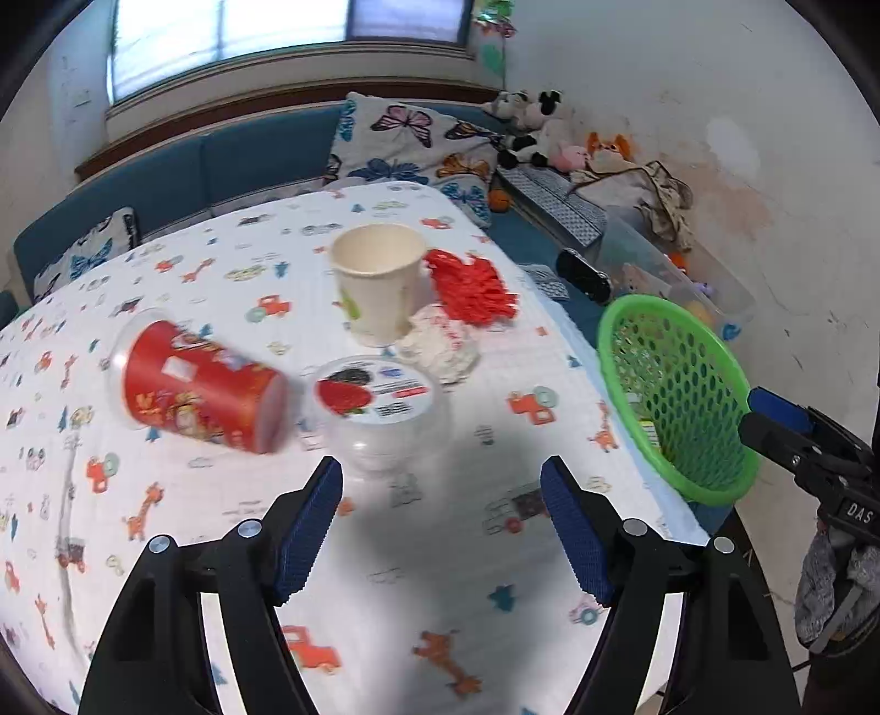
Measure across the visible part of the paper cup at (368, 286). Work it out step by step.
Actual size ≈ 5.8 cm
Opposite edges: (340, 294), (419, 274)
Apparent size = √((419 - 340)² + (294 - 274)²) = 81 px
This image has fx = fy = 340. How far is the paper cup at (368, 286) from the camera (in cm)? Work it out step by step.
Depth = focal length × actual size / apparent size = 340 × 5.8 / 81 = 24.3 cm
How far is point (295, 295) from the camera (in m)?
0.306
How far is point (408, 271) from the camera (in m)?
0.224
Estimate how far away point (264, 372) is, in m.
0.186
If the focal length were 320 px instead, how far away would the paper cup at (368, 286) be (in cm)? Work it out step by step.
Depth = focal length × actual size / apparent size = 320 × 5.8 / 81 = 22.9 cm
